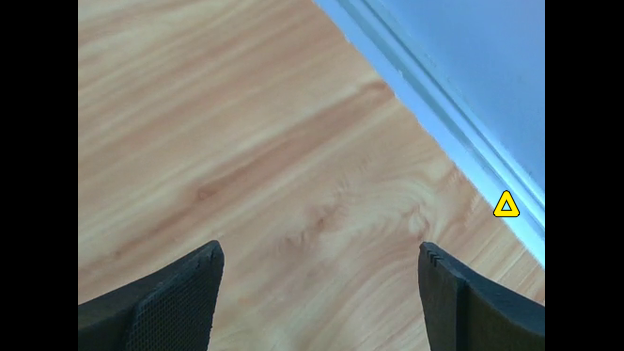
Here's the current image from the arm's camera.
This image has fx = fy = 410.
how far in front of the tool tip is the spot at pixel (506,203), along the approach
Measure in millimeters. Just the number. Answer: 107
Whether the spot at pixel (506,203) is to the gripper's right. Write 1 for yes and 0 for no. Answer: 1
